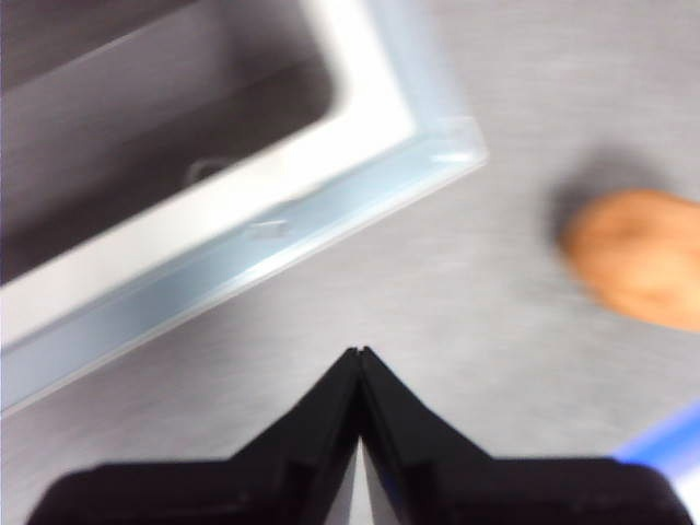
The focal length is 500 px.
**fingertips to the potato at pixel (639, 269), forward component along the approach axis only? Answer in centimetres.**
~12.1 cm

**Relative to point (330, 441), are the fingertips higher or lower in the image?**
higher

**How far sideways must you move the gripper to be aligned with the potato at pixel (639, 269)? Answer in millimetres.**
135 mm right

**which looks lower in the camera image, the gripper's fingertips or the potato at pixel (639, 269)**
the gripper's fingertips

